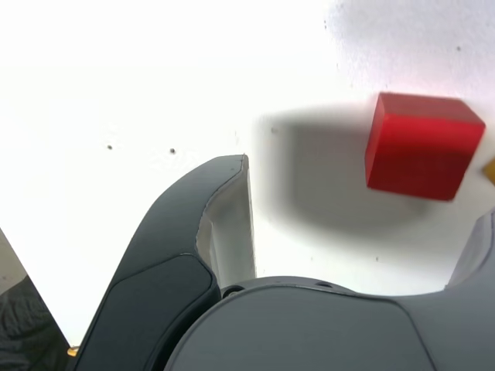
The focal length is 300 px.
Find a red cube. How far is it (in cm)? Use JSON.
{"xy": [421, 146], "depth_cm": 13.2}
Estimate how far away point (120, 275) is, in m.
0.072
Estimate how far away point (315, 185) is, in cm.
20.6
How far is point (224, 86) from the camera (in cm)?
18.9
